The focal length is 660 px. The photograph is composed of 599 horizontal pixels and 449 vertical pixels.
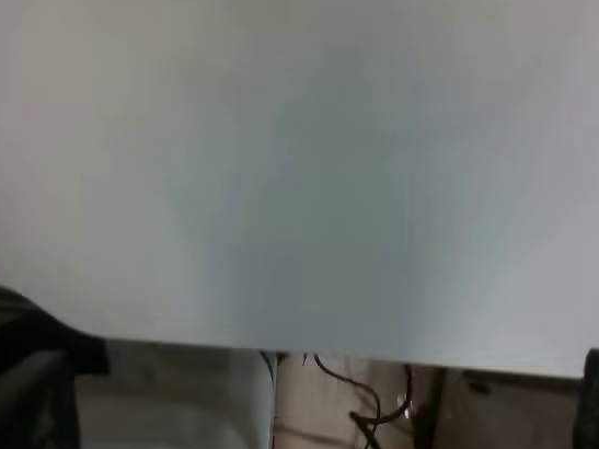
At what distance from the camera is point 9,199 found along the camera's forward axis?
29.2 cm

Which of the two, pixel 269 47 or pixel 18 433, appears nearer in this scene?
pixel 18 433

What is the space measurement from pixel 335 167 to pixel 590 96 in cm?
10.5

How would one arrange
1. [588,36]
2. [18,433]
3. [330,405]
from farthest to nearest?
[330,405] → [588,36] → [18,433]

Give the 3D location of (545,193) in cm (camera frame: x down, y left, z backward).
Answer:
(-1.3, -10.1, -27.2)

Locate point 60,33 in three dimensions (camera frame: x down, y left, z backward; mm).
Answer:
(-79, 99, -277)

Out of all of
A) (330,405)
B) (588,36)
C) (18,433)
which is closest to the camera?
(18,433)

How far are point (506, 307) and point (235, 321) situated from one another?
0.383 feet

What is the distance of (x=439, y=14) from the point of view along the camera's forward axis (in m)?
0.265

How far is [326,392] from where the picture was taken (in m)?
1.029

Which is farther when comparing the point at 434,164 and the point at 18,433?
the point at 434,164

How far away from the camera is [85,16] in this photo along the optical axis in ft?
0.902

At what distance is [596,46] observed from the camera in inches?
10.33

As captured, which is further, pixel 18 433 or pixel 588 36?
pixel 588 36

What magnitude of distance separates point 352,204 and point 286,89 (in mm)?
55

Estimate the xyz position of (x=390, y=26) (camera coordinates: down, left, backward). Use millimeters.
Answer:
(-79, -36, -267)

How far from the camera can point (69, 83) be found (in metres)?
0.280

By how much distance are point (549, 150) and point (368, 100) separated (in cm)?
7.6

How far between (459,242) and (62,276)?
17.4 centimetres

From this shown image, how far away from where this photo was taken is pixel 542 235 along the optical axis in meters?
0.274

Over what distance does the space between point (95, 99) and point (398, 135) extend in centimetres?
12.8

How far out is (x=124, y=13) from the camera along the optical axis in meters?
0.274

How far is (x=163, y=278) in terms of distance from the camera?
0.953 ft
